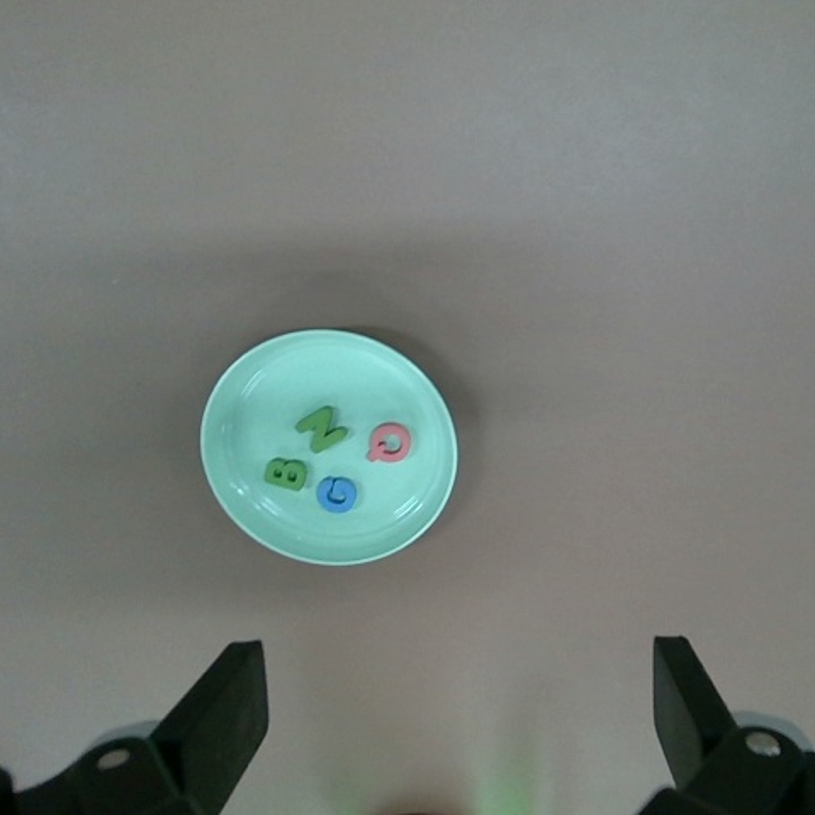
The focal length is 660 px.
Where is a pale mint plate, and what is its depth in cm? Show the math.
Pixel: (326, 433)
Edges: (201, 447), (455, 447)
Apparent size = 455 - 201 = 254 px
Real size ≈ 19.7 cm
Distance = focal length * real size / apparent size = 660 * 19.7 / 254 = 51.2 cm
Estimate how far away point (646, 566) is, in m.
0.58
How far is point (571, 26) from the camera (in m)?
0.45
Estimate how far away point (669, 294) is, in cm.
50.6
